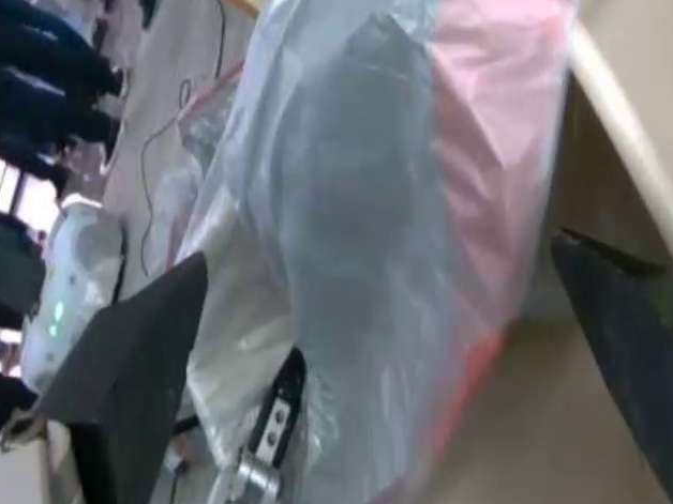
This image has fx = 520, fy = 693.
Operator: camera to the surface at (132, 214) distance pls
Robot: I'd say 2.10 meters.
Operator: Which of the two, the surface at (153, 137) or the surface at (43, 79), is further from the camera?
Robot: It's the surface at (43, 79).
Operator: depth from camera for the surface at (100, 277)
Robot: Around 1.90 meters.
